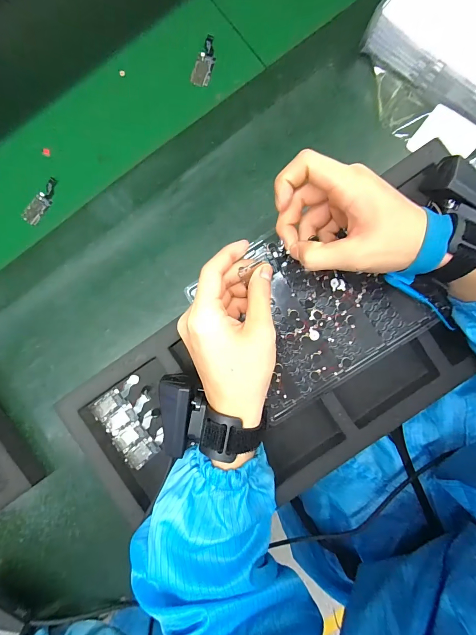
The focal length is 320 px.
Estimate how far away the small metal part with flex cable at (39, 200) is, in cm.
38.1
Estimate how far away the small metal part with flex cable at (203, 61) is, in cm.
37.5
